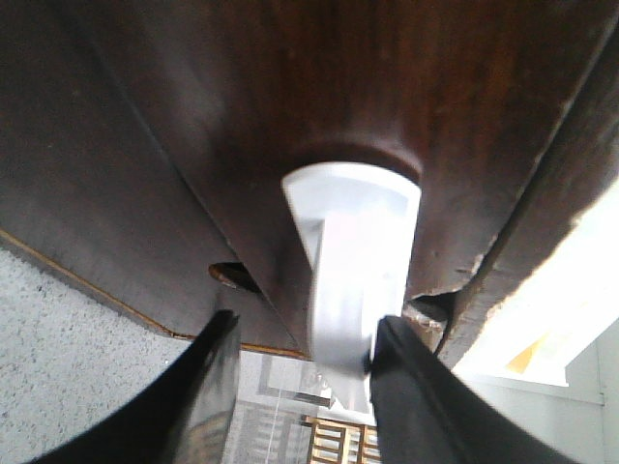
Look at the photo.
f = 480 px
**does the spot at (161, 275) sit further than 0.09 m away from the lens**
yes

